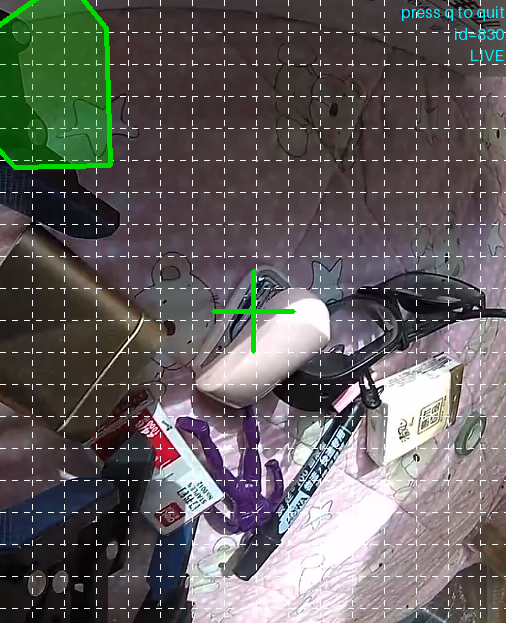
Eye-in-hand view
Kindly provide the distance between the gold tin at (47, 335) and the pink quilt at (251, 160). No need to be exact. 11 cm
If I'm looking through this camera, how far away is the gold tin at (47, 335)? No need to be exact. 10 cm
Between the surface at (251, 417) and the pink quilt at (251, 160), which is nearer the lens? The pink quilt at (251, 160)
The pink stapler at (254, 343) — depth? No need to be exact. 14 cm
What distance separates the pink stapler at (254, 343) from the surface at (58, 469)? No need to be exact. 11 cm
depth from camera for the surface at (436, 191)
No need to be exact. 21 cm
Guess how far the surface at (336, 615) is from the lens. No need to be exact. 36 cm
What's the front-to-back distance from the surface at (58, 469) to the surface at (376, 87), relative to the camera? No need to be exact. 3 cm
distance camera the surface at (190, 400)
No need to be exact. 17 cm
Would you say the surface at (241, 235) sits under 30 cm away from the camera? Yes
